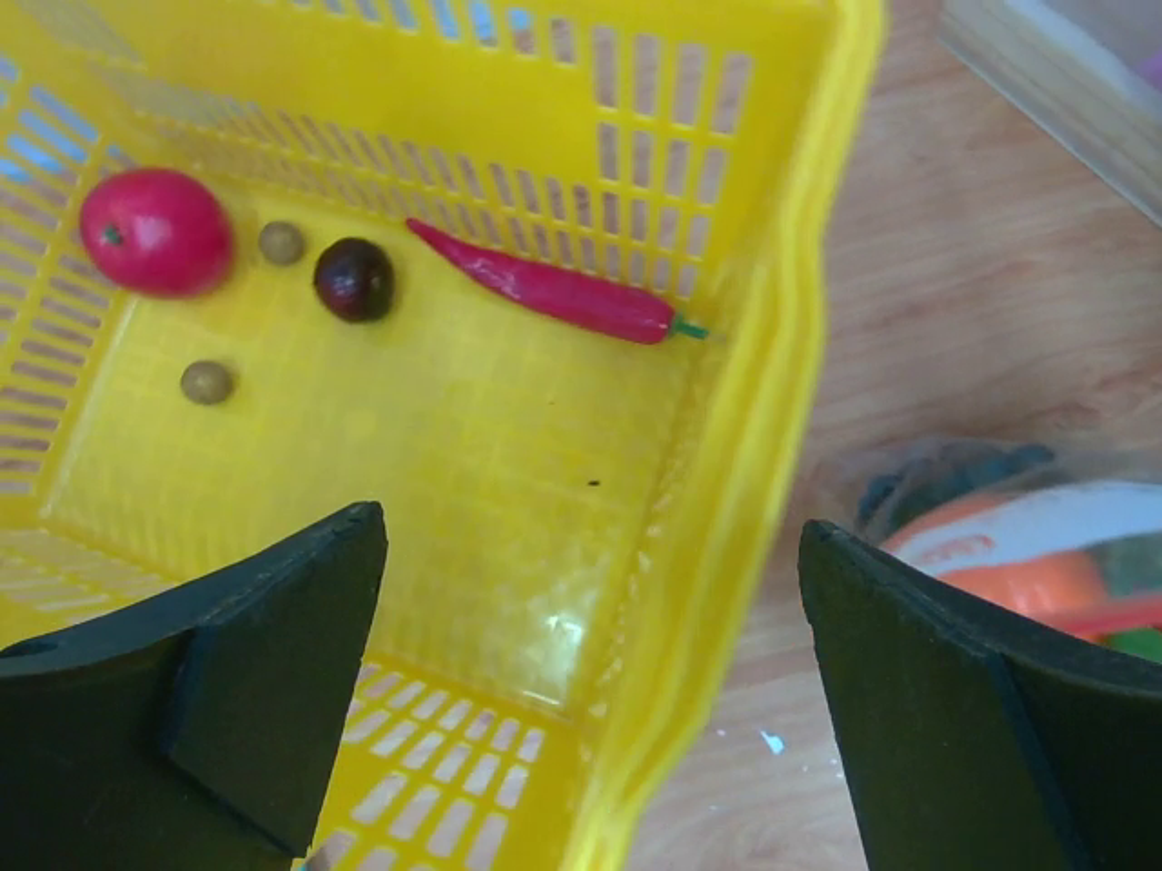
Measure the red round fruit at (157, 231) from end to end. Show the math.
Physical span: about 7.3 cm
Edge pixels: (157, 169), (157, 294)
Apparent span = 294 - 169 = 125 px
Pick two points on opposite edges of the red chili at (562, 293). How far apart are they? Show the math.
Physical span: about 14.3 cm
Edge pixels: (444, 257), (678, 329)
Apparent span = sqrt((678 - 444)^2 + (329 - 257)^2) = 245 px
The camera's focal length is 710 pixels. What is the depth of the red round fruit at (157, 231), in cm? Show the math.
Distance = focal length * physical span / apparent span = 710 * 7.3 / 125 = 41.5 cm
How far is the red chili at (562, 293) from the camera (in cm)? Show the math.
Distance = focal length * physical span / apparent span = 710 * 14.3 / 245 = 41.4 cm
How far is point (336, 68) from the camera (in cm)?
31.0
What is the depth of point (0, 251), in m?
0.393
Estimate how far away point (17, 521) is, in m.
0.439
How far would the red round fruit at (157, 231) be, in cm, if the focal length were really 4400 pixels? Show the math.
Distance = focal length * physical span / apparent span = 4400 * 7.3 / 125 = 257.0 cm
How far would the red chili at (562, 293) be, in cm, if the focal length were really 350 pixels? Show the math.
Distance = focal length * physical span / apparent span = 350 * 14.3 / 245 = 20.4 cm
